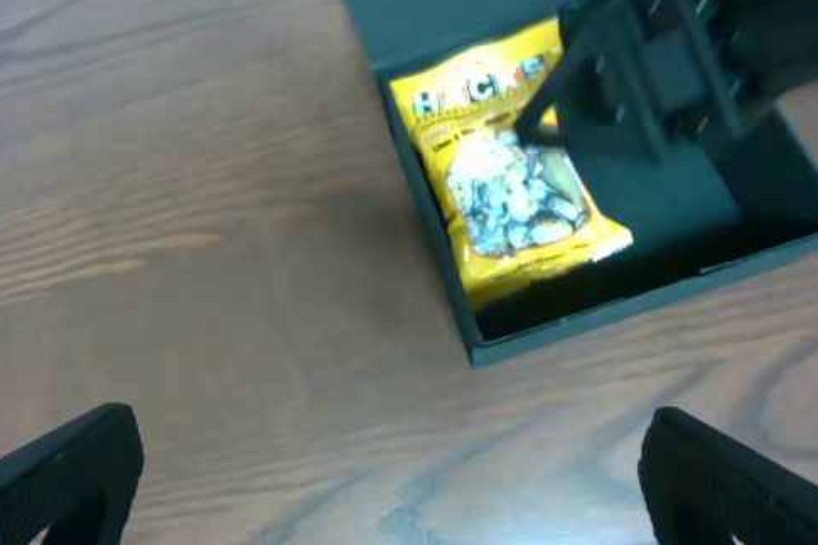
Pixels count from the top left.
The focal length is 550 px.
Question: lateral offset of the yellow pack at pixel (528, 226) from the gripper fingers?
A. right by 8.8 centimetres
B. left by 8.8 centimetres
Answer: A

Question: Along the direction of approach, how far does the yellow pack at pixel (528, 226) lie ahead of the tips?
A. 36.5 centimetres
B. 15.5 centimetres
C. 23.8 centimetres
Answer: C

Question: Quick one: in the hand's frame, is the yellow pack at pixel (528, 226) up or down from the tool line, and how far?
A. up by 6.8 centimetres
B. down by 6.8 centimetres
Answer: B

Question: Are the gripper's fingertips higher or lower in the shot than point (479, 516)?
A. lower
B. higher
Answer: B

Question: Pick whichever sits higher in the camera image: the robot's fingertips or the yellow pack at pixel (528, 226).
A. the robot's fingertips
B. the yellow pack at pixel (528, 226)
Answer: B

